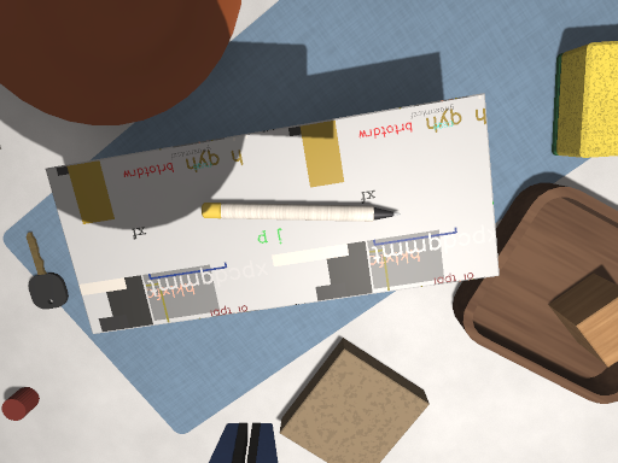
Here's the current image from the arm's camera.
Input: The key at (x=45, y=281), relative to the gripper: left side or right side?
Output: left
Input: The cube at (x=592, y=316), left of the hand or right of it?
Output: right
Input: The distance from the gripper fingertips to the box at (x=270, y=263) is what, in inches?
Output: 5.7 inches
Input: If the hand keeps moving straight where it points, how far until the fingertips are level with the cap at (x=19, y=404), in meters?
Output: 0.211 meters
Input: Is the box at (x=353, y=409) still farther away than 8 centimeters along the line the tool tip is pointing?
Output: yes
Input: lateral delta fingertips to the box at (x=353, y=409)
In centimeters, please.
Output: right: 5.2 centimeters
